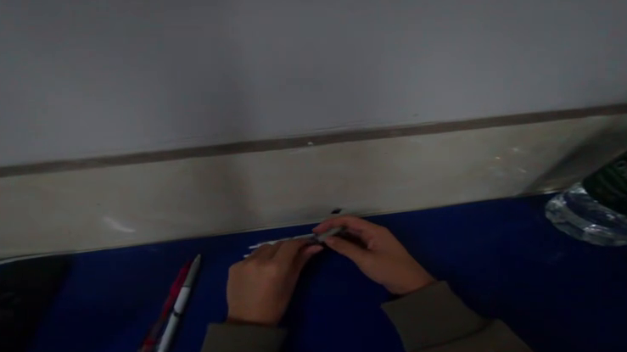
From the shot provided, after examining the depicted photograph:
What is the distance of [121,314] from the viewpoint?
0.33 metres

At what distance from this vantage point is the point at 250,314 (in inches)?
10.17

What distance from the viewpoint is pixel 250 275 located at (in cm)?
27.0

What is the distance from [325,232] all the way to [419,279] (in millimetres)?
119

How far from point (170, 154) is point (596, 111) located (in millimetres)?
457

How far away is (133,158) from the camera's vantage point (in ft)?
0.83

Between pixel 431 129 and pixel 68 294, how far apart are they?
509 mm

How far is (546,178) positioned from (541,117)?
171 mm

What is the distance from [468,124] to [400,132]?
7.5 cm

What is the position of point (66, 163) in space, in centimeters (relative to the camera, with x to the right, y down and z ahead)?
(-23.3, -1.6, 24.6)

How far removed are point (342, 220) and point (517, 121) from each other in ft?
0.78

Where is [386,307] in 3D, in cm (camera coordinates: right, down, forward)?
(7.6, 18.4, 29.2)

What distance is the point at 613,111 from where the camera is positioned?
33.5 centimetres

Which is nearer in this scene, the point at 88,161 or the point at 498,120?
the point at 88,161

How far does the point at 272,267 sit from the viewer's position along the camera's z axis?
26.5cm

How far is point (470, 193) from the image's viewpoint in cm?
42.3

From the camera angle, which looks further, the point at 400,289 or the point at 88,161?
the point at 400,289

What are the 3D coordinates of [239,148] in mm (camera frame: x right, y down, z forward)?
(-73, -36, 267)

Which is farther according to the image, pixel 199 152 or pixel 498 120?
pixel 498 120

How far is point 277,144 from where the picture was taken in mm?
272

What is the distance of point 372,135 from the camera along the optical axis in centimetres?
28.6
